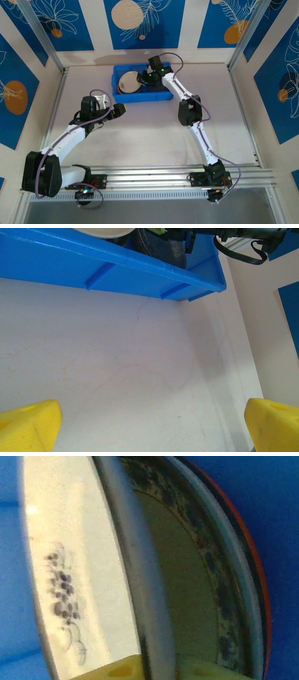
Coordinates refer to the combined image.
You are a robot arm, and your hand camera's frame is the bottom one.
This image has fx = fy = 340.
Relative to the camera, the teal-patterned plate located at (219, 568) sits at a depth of 10 centimeters.
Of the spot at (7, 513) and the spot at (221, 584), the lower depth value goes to the spot at (221, 584).
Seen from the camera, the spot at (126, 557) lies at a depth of 7 centimeters.
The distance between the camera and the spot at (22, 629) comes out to 21 centimeters.
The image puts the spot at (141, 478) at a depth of 12 centimeters.
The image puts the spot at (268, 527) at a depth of 13 centimeters.
